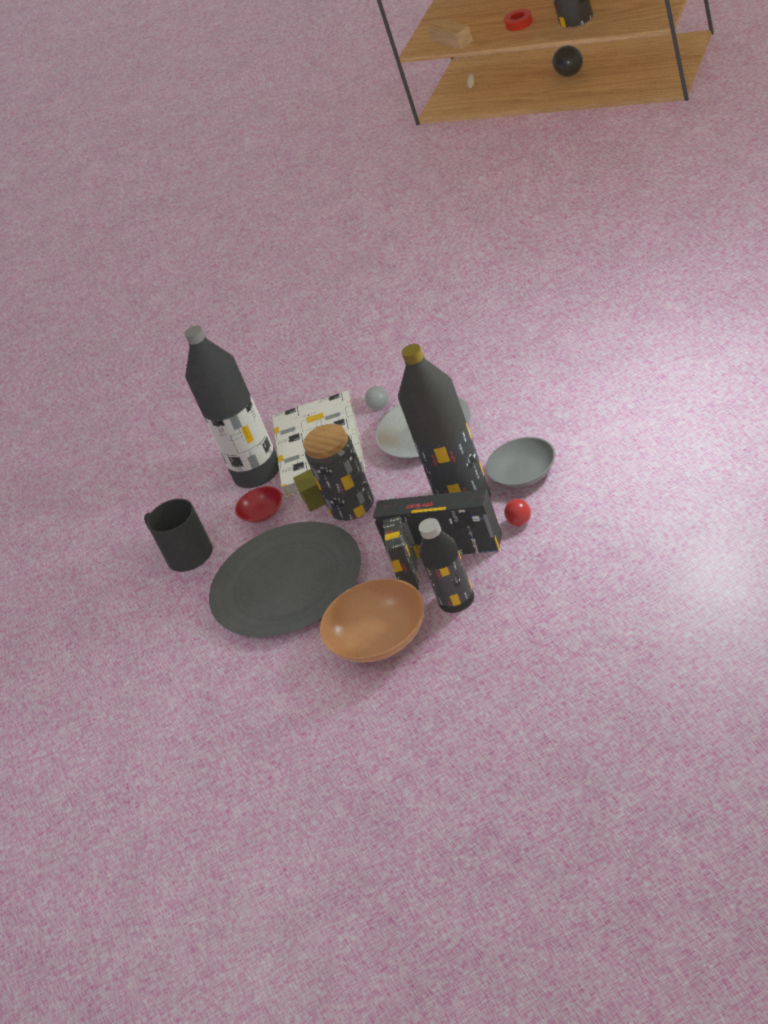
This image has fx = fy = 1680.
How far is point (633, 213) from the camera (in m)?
3.193
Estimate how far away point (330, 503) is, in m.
2.746
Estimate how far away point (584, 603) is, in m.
2.470
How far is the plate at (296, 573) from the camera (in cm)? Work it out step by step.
Actual size ≈ 25.5 cm
Edges: (211, 610), (358, 547)
Size in the image = √((358 - 211)² + (610 - 547)²) = 160 px
Depth = focal length × actual size / size in the image = 1680 × 25.5 / 160 = 267.8 cm
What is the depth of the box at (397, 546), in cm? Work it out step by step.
Actual size ≈ 10.9 cm
Edges: (387, 519), (413, 585)
Size in the image = √((413 - 387)² + (585 - 519)²) = 71 px
Depth = focal length × actual size / size in the image = 1680 × 10.9 / 71 = 257.9 cm
